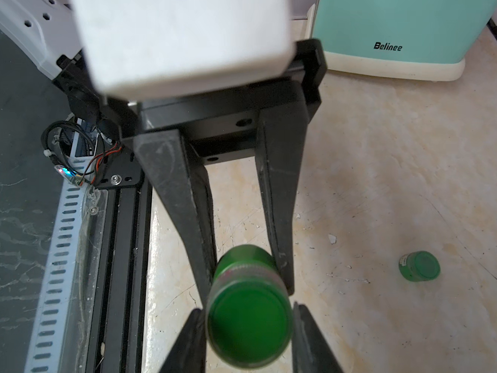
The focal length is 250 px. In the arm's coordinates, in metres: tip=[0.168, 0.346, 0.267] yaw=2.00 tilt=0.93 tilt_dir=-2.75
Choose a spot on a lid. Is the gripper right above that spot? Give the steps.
Lid: at (427, 268)
Where the gripper would land: (247, 321)
Gap right in the picture ≈ 0.237 m
Gap up in the picture ≈ 0.052 m
Picture right, in the arm's axes = (cos(yaw), sin(yaw)) = (cos(2.00), sin(2.00)) = (-0.416, 0.909)
Picture up, in the arm's axes = (-sin(yaw), cos(yaw)) = (-0.909, -0.416)
Move = gap right * picture right + gap up * picture up = 0.237 * (-0.416, 0.909) + 0.052 * (-0.909, -0.416) = (-0.146, 0.194) m
Goal = tip + move = (0.168, 0.346) + (-0.146, 0.194) = (0.022, 0.540) m
Distance to move = sqrt((-0.146)^2 + 0.194^2) = 0.243 m
Lined up (within 0.02 m)? 0.243 >= 0.02, so no
